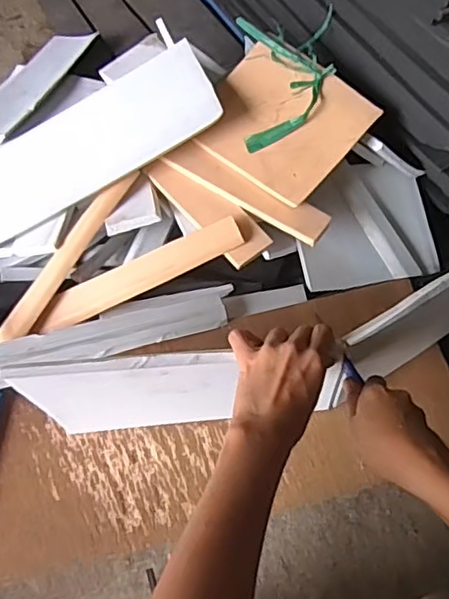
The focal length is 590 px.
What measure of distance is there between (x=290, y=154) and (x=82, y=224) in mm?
268

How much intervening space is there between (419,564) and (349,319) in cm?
27.7

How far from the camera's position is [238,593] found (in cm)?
33.1

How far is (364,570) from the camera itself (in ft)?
2.089

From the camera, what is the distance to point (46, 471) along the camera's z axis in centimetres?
63.9

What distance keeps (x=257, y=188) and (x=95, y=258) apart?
0.752 ft

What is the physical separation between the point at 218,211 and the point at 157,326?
0.159m

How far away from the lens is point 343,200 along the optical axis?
758 millimetres

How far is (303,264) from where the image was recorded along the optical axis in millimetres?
728

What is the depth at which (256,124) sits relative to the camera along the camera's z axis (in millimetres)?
724

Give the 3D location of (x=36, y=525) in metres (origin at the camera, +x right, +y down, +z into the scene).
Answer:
(-0.190, 0.230, 0.619)

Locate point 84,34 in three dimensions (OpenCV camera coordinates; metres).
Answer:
(-0.243, -0.467, 1.032)

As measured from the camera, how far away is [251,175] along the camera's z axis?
27.99 inches

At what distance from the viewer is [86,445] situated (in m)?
0.649

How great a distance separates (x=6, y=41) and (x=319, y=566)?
101.9 centimetres

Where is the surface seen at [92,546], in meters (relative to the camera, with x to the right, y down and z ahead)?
(-0.131, 0.248, 0.607)

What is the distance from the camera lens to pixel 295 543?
2.128 feet

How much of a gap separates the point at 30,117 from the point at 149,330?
0.425m
